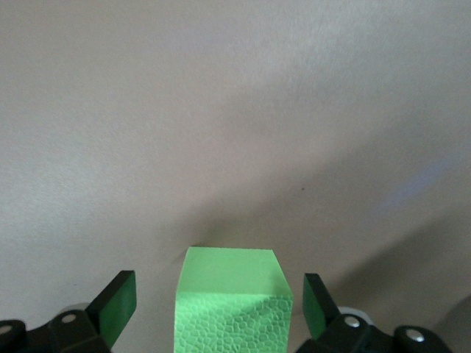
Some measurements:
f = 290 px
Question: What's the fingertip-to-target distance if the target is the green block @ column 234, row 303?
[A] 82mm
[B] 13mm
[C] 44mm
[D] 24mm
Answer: [D] 24mm

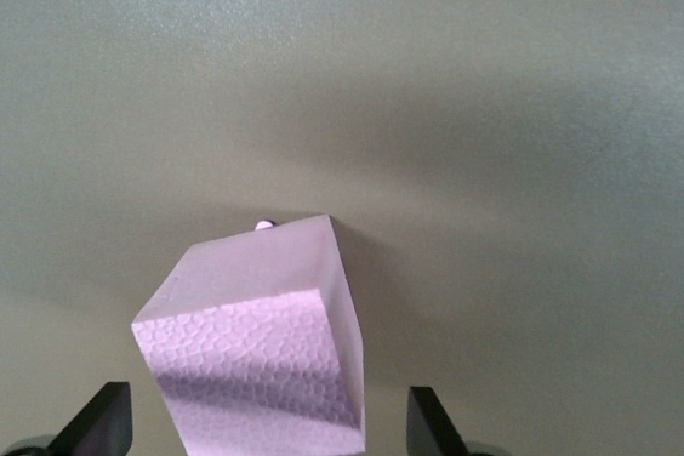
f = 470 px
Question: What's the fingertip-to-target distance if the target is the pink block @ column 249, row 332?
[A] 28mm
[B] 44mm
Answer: [B] 44mm

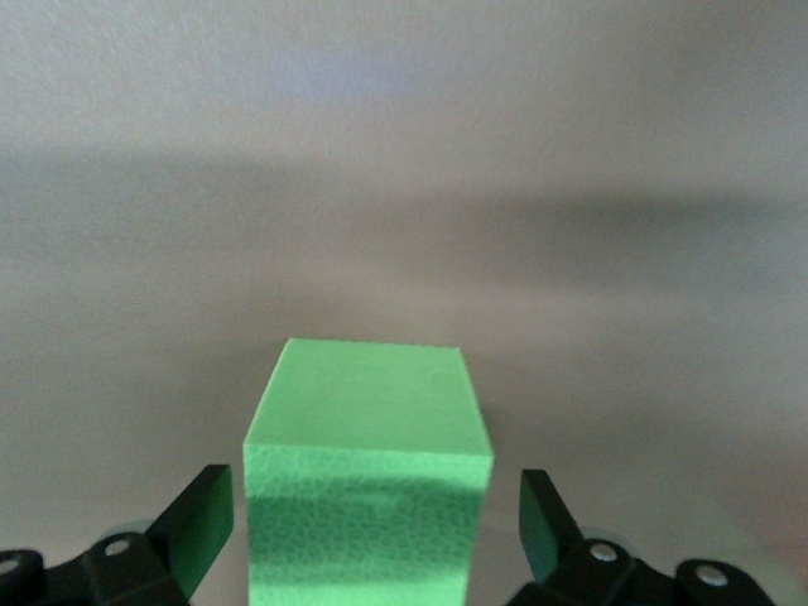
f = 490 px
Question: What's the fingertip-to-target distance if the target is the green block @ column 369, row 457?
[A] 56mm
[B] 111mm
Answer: [A] 56mm

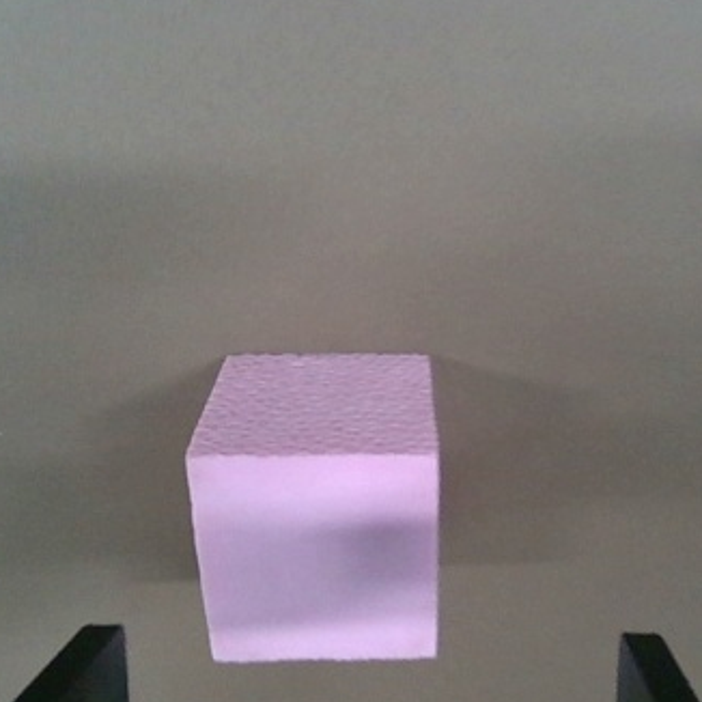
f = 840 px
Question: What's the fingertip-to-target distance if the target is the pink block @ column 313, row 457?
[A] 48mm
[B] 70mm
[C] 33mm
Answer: [A] 48mm

